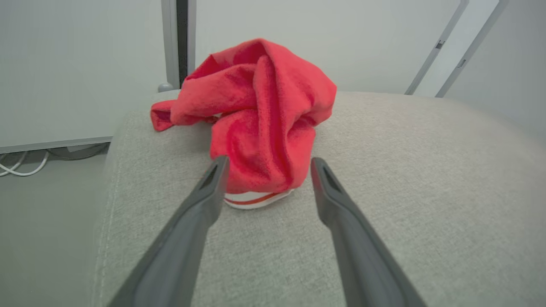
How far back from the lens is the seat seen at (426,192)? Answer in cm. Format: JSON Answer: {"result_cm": 22.1}
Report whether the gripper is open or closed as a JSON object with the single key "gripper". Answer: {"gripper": "open"}
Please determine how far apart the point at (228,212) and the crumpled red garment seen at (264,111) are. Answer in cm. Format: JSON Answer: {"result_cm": 8.6}
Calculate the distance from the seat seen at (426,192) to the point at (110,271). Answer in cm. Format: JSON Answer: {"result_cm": 29.4}
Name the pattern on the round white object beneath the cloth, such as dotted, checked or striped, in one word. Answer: Striped
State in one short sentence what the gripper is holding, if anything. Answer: The gripper isn't holding anything.
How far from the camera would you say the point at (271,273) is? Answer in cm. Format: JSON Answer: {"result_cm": 13.7}
